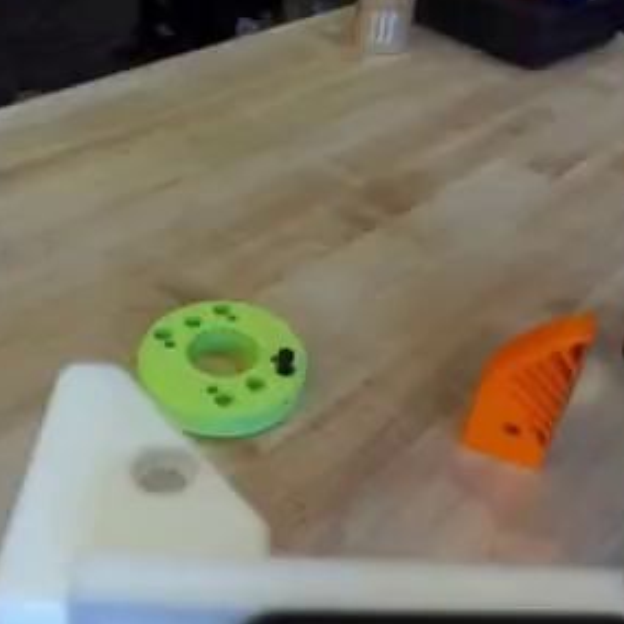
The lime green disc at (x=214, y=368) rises 0.022m from the work surface.
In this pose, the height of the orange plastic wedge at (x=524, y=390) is 0.082m.
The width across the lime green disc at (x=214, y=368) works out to 0.084m.
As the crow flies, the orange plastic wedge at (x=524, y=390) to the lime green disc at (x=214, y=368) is 0.158m.
